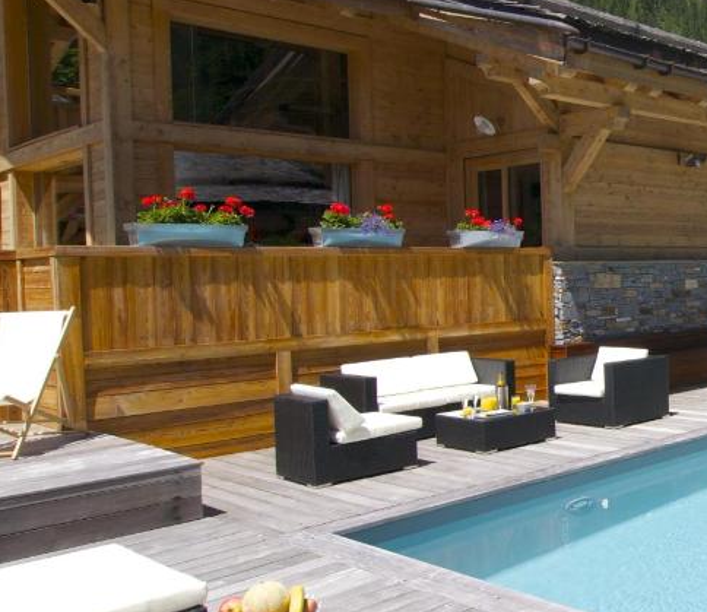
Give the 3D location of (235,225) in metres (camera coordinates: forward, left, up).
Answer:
(7.70, 0.95, 0.66)

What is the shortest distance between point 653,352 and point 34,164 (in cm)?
767

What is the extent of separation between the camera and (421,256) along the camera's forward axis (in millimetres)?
9009

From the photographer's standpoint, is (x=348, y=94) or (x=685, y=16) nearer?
(x=348, y=94)

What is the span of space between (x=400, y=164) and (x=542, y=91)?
2255 millimetres

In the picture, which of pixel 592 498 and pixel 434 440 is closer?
pixel 592 498

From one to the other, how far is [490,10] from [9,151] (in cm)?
587

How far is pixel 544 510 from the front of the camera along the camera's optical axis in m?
6.42

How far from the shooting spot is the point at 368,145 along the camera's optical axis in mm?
10968

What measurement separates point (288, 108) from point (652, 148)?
15.7 feet

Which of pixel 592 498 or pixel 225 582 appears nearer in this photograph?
pixel 225 582

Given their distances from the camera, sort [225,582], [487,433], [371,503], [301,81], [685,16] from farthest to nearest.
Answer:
1. [685,16]
2. [301,81]
3. [487,433]
4. [371,503]
5. [225,582]

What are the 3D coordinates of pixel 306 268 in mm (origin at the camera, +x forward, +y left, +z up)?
(8190, 405, 336)

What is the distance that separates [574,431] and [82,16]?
606 cm

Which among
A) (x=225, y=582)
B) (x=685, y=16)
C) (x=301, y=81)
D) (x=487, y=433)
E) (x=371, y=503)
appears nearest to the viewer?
(x=225, y=582)

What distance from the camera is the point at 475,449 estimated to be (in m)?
7.57

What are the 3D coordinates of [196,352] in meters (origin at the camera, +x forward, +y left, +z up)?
(7.51, 1.24, -0.37)

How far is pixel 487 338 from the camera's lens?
9.70 metres

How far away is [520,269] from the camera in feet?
33.0

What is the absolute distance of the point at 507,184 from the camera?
11314 mm

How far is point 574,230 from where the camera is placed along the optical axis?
1062 cm

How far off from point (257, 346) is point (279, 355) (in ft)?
0.81

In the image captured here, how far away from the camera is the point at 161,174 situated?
9.48 meters
